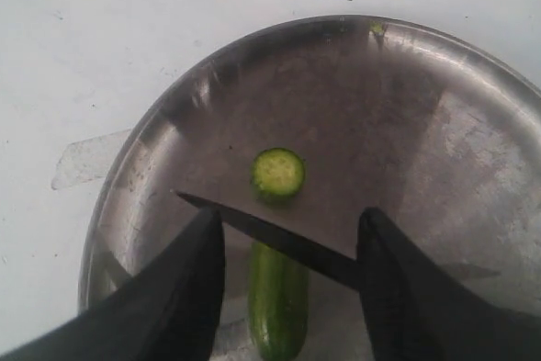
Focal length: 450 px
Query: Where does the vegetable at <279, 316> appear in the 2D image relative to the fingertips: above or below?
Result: In the 2D image, the vegetable at <279, 316> is below the fingertips.
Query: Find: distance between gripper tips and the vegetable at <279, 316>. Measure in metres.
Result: I'd put it at 0.064 m.
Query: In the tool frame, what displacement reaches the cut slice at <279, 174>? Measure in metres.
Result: It's 0.005 m to the left, 0.022 m down and 0.082 m forward in the gripper's frame.
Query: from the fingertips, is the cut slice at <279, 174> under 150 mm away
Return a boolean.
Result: true
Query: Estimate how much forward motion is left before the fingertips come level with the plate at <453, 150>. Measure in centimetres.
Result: Close to 11.9 cm.
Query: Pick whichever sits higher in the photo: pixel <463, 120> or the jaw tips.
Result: Pixel <463, 120> is higher in the photo.
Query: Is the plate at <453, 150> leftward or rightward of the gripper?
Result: Hmm, right.
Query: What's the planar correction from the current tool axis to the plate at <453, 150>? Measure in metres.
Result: The in-plane displacement from the gripper axis to the plate at <453, 150> amounts to 0.087 m to the right and 0.028 m down.
